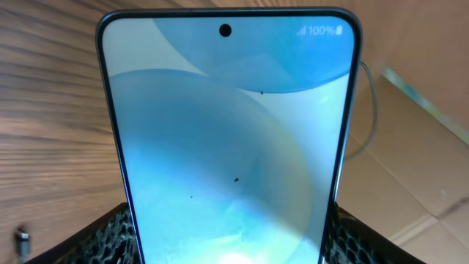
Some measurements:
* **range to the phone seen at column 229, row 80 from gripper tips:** 5.4 cm
